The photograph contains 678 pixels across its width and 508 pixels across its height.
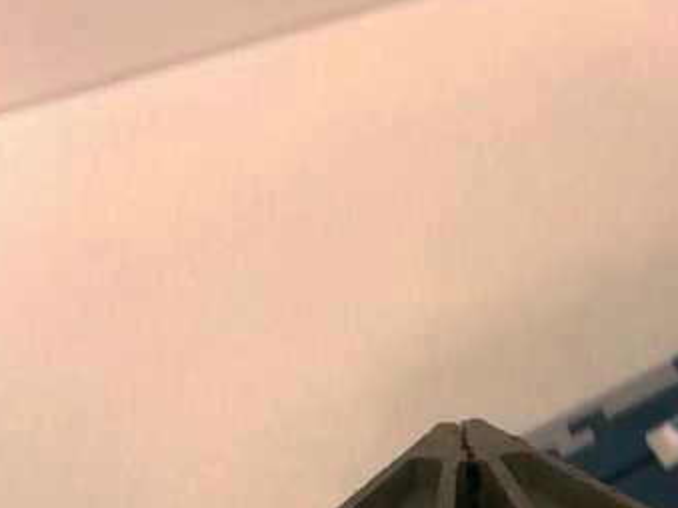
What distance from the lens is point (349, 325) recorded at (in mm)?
477

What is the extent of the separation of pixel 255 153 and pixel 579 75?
217 millimetres

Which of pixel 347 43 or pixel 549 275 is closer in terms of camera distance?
pixel 549 275

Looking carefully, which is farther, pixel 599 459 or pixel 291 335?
pixel 291 335

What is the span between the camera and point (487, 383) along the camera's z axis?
1.463ft

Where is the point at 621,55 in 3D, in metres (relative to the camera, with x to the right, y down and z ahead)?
(0.188, -0.133, 0.573)

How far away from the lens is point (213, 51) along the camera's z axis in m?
0.609

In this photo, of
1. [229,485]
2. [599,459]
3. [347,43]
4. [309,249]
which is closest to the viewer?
[599,459]

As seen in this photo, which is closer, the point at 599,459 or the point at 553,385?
the point at 599,459

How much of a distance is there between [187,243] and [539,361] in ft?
0.713

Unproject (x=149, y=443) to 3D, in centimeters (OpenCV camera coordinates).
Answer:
(-9.7, 9.8, 45.1)

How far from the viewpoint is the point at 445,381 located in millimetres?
450

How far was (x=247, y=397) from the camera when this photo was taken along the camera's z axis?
0.459 meters

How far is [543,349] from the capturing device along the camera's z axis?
453 mm

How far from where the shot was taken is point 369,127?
0.560m

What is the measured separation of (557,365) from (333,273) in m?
0.137

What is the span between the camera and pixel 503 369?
450 mm

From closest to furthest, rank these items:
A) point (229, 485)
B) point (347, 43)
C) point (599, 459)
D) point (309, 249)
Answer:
point (599, 459), point (229, 485), point (309, 249), point (347, 43)

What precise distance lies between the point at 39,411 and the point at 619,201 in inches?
13.62

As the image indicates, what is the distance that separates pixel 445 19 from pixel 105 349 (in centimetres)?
32.1

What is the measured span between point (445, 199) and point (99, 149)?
227mm

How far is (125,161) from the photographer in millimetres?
567

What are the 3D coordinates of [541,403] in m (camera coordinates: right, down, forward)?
(0.104, 0.077, 0.436)
